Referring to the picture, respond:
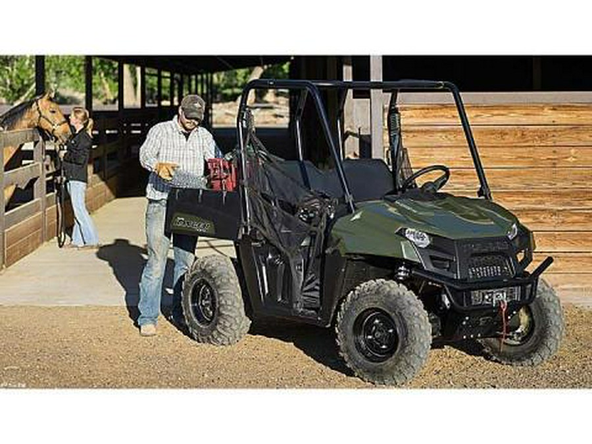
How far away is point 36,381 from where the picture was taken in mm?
7121

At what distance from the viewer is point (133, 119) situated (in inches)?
877

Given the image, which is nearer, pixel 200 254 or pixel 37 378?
pixel 37 378

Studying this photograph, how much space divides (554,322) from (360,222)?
141 centimetres

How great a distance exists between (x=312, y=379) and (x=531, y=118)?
150 inches

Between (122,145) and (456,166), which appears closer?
(456,166)

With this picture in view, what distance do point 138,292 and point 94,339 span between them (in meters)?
1.88

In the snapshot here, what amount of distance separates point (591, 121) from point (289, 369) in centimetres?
395

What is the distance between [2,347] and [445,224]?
324 cm

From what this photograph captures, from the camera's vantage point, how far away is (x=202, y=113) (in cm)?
841

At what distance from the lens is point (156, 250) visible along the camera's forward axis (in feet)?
27.6

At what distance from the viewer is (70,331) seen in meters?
8.70

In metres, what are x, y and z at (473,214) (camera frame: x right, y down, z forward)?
(1.09, -0.04, 7.26)

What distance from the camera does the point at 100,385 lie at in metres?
6.98

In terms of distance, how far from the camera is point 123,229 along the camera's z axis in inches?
575

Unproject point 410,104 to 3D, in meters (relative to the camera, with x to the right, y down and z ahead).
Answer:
(0.95, -0.97, 9.83)

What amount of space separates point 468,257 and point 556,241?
3.28 meters

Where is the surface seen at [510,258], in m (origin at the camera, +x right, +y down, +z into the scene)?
(1.29, 0.22, 7.12)

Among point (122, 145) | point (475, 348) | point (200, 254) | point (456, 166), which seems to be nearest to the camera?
point (475, 348)

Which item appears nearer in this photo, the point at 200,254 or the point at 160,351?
the point at 160,351

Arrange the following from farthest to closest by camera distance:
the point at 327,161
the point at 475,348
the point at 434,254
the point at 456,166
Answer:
the point at 327,161 → the point at 456,166 → the point at 475,348 → the point at 434,254

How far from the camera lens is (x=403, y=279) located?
704 centimetres

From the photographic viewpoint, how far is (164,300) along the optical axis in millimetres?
9891
